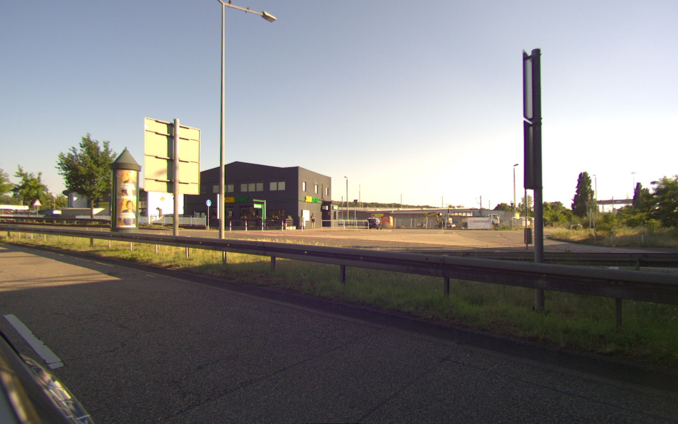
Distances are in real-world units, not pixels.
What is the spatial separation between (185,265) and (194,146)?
894 centimetres

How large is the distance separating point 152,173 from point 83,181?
31568mm

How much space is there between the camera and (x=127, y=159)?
2165 cm

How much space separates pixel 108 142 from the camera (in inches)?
1583

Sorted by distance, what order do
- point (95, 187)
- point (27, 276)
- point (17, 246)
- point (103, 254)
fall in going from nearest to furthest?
point (27, 276) < point (103, 254) < point (17, 246) < point (95, 187)

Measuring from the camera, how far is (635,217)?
4348cm

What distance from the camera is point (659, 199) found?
41.5 m

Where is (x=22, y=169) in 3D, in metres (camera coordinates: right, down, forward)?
(-39.49, -5.06, 44.67)

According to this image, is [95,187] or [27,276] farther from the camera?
[95,187]

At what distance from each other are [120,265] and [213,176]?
37.9m

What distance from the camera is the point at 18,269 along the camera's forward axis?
10167 millimetres

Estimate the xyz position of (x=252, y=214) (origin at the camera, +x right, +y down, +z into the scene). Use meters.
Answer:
(-11.60, 0.46, 50.47)

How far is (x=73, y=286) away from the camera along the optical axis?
742cm

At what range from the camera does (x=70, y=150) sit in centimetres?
4003

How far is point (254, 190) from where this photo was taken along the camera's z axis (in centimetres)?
4449

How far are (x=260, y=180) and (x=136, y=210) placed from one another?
22.7 m

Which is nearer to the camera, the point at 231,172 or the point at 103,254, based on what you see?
the point at 103,254

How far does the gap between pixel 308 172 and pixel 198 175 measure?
93.4 feet

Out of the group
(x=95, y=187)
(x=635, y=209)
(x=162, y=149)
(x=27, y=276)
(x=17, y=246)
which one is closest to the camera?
(x=27, y=276)

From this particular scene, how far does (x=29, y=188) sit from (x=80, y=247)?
40.6 metres

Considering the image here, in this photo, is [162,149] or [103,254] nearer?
[103,254]

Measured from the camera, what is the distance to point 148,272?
9.25m

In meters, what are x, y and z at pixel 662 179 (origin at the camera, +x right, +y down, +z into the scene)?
(39.47, -3.68, 42.27)
